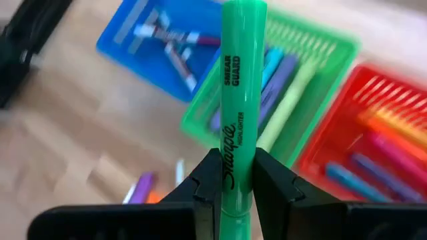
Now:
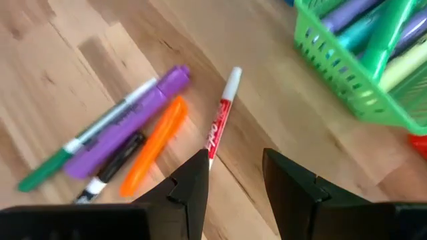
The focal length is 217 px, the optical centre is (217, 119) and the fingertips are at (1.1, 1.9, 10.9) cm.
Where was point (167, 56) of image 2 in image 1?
[139, 167]
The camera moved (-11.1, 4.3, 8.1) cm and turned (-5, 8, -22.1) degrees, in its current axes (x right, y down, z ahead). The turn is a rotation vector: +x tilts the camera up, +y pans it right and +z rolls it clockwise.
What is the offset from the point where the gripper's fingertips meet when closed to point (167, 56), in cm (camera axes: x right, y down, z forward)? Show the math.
In image 1: (139, 167)
Lens distortion: small
With the camera's turn undone = (139, 167) rotated by (5, -8, 22.1) degrees = (95, 110)
Shift in x = 95 - 167 = -72 px
Pixels from centre = 95 - 217 = -122 px
Depth = (focal length · move right - pixels from centre · move ahead) / shift = (217 · (-11.1) - (-122) · 8.1) / (-72) = (-2408.7 - (-988.2)) / (-72) = -1420.5 / (-72) = 19.7 cm
Right of the camera = (x - centre x) · depth / focal length = (167 - 217) · 19.7 / 217 = -4.5 cm
Down from the camera = (y - centre y) · depth / focal length = (56 - 119) · 19.7 / 217 = -5.7 cm
Offset = (right, down, depth) - fingertips = (-4.5, -5.7, 19.7) - (1.1, 1.9, 10.9) = (-5.6, -7.6, 8.8) cm
Between the fingers? no
